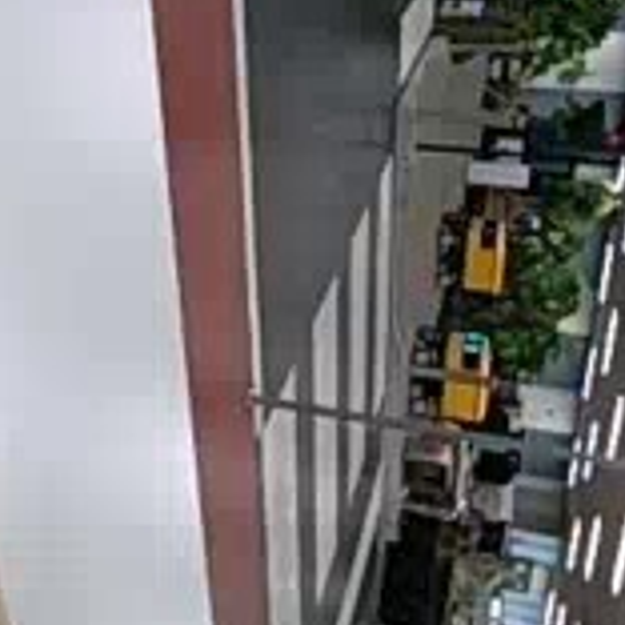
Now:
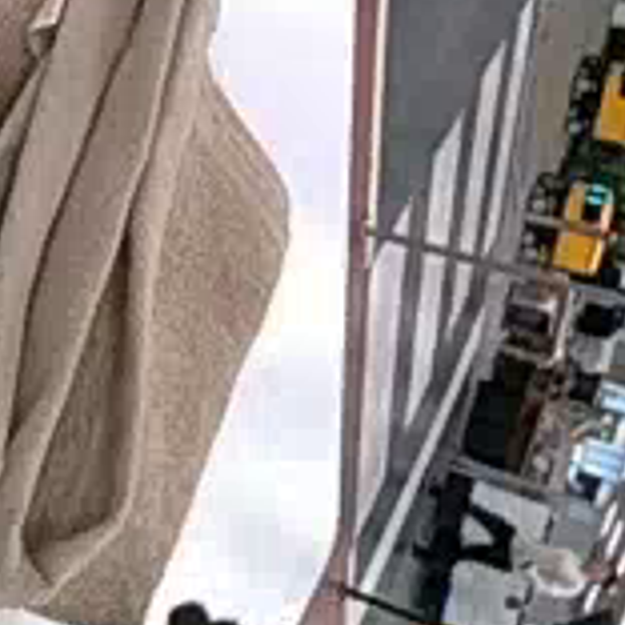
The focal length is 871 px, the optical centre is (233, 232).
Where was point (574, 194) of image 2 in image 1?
[453, 344]
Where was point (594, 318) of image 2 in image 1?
[491, 465]
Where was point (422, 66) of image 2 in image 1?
[292, 234]
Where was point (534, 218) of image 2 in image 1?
[419, 371]
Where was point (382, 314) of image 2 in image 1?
[279, 484]
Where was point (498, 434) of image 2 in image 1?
[414, 598]
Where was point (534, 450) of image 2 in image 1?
[452, 610]
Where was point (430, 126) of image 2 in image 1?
[305, 293]
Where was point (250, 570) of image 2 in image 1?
out of view
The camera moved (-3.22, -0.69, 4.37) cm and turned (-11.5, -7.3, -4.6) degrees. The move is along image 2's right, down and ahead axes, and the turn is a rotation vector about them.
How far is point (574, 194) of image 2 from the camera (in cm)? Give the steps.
In image 1: (453, 344)
Lens distortion: small
Without the rotation = (453, 344) rotated by (11.5, 7.3, 4.6) degrees = (571, 192)
Shift in x = 571 - 574 = -3 px, too small to triangulate
Depth ≈ 800.5 cm
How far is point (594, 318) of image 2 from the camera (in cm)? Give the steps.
In image 1: (491, 465)
Lens distortion: small
Without the rotation = (491, 465) rotated by (11.5, 7.3, 4.6) degrees = (592, 316)
Shift in x = 592 - 594 = -2 px, too small to triangulate
Depth ≈ 1080.5 cm
